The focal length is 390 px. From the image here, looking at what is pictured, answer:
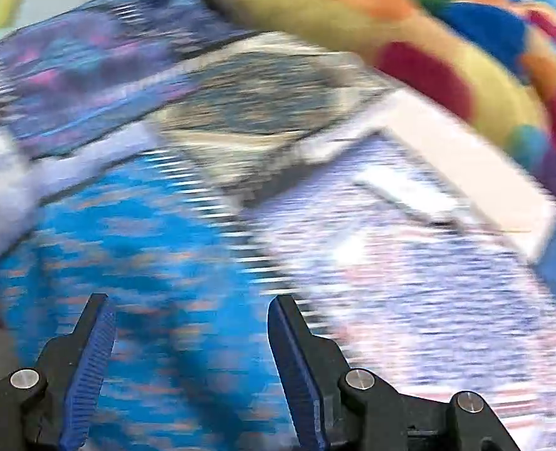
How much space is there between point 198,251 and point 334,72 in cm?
26.5

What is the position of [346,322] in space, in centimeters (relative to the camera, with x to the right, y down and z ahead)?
(4.5, 6.1, 23.7)

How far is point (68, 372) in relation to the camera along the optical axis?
7.1cm

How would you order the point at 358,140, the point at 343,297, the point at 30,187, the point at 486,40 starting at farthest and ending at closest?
the point at 486,40 > the point at 358,140 > the point at 30,187 > the point at 343,297

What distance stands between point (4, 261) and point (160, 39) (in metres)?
0.276

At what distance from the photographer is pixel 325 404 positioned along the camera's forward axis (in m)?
0.074

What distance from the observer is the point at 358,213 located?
0.287 metres

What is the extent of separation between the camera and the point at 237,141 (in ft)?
1.055

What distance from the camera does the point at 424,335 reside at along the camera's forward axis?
9.32 inches

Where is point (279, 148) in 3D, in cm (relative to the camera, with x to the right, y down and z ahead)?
(0.2, -6.4, 32.0)

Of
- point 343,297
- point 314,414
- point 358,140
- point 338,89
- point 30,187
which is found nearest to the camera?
point 314,414

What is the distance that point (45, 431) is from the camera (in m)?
0.055

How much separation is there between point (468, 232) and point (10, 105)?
16.43 inches

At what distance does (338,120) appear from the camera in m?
0.350

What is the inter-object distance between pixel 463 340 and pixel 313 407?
0.207m

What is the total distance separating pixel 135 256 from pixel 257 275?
0.084 meters

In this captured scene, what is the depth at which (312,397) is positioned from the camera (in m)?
0.077

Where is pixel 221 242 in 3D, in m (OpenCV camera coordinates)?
(-0.038, 0.012, 0.260)

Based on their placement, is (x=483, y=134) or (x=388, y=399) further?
(x=483, y=134)

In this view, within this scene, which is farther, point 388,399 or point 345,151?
point 345,151

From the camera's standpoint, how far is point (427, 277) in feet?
0.859

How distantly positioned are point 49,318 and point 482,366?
31.8 cm

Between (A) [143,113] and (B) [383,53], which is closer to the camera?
(A) [143,113]
